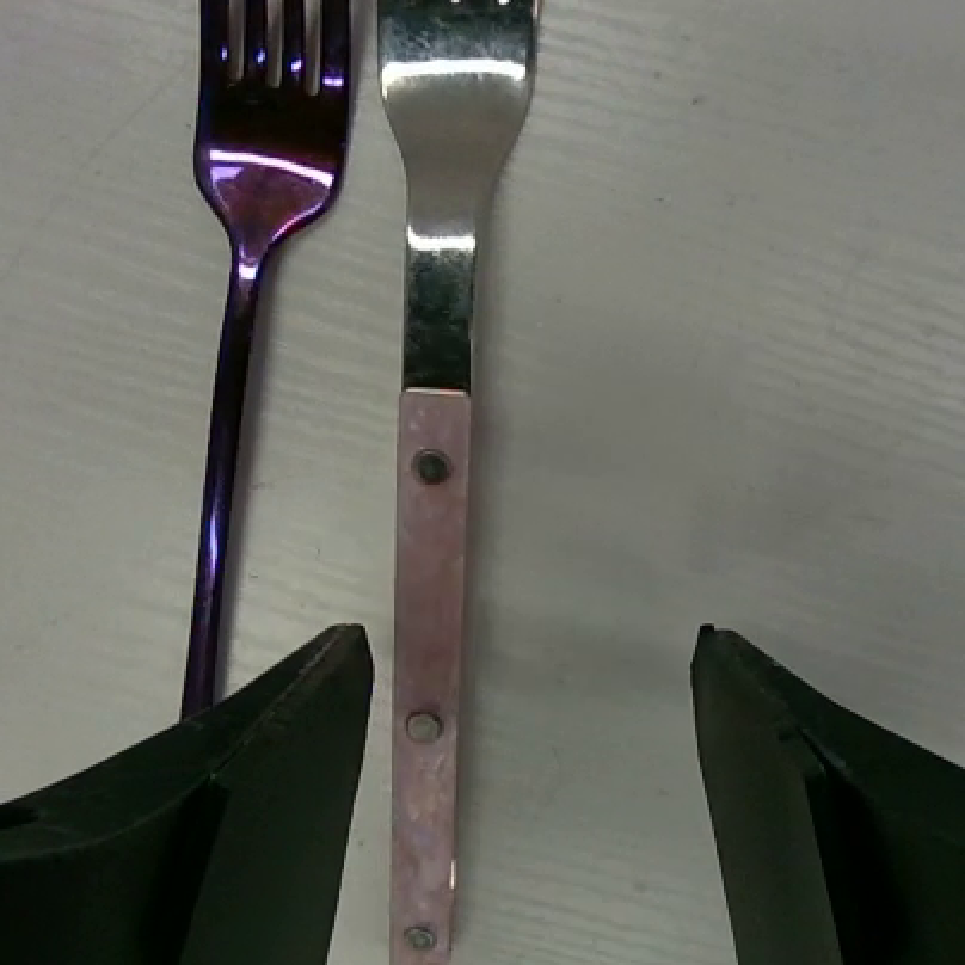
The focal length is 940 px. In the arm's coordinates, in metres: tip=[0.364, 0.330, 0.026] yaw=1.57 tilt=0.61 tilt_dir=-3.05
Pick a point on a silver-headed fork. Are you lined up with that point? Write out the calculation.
Silver-headed fork: at (452, 25)
Where the gripper would land if lowered straight down: (533, 615)
Gap right in the image ≈ -0.011 m
Gap up in the image ≈ 0.093 m
Image right, in the arm's axes = (cos(yaw), sin(yaw)) = (cos(1.57), sin(1.57)) = (0.001, 1.000)
Image up, in the arm's axes = (-sin(yaw), cos(yaw)) = (-1.000, 0.001)
Move = gap right × image right + gap up × image up = -0.011 × (0.001, 1.000) + 0.093 × (-1.000, 0.001) = (-0.093, -0.011) m
New position = tip + move = (0.364, 0.330) + (-0.093, -0.011) = (0.271, 0.319) m
Length of the move = √((-0.093)² + (-0.011)²) = 0.094 m
Lined up (within 0.02 m)? 0.094 ≥ 0.02, so no
